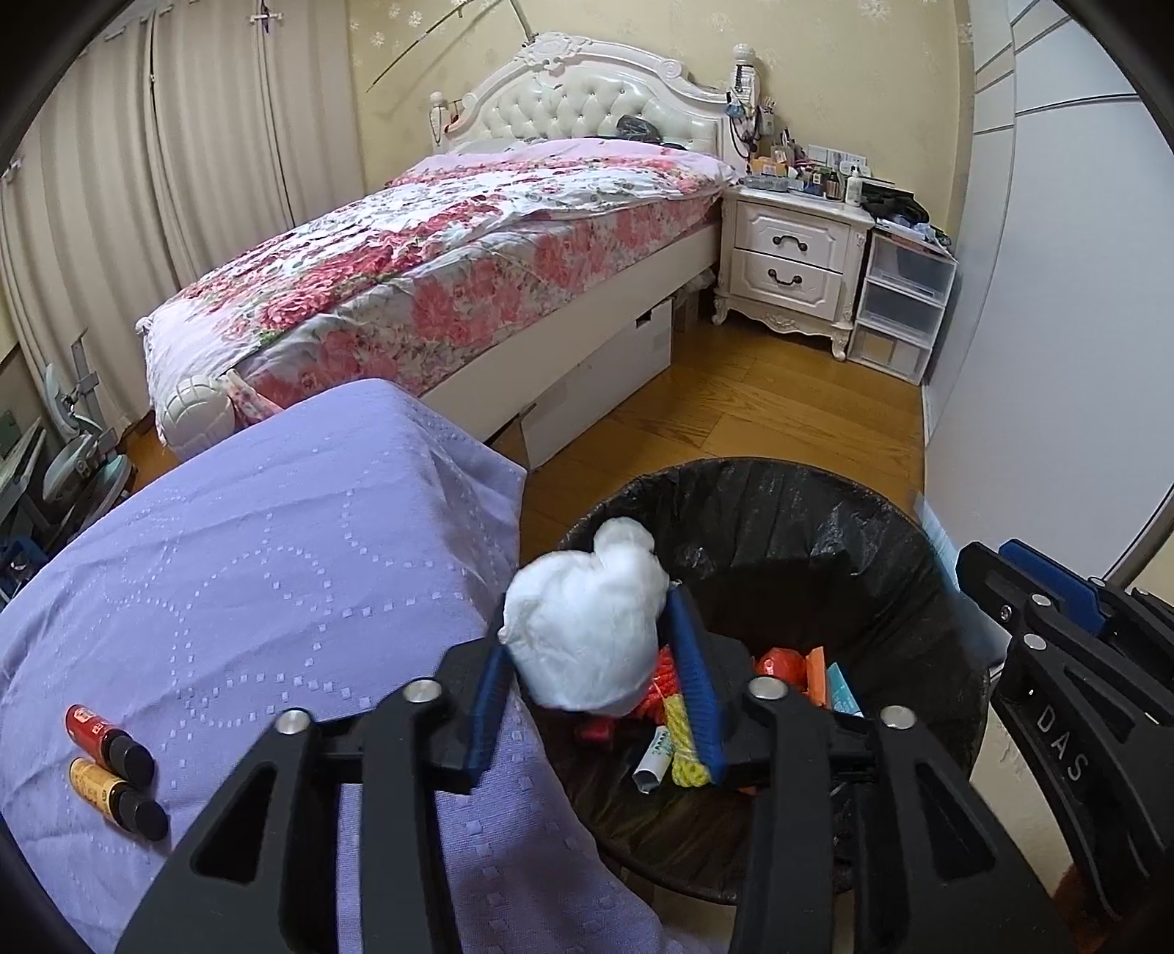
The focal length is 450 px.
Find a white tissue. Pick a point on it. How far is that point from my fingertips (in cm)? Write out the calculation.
Where the fingertips would meet: at (592, 610), depth ≈ 13.1 cm
White tissue: at (580, 614), depth ≈ 9.2 cm
Forward = object depth - fingertip depth = 9.2 - 13.1 = -3.9 cm
Right of the fingertips ≈ -0.2 cm
Down from the fingertips ≈ -0.9 cm
Distance = sqrt(forward^2 + right^2 + down^2) = sqrt((-3.9)^2 + (-0.2)^2 + (-0.9)^2) = 4.0 cm
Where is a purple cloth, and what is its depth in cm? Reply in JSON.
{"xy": [312, 564], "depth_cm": 16.2}
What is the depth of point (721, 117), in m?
1.301
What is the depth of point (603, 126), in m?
1.542
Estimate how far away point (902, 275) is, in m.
1.143
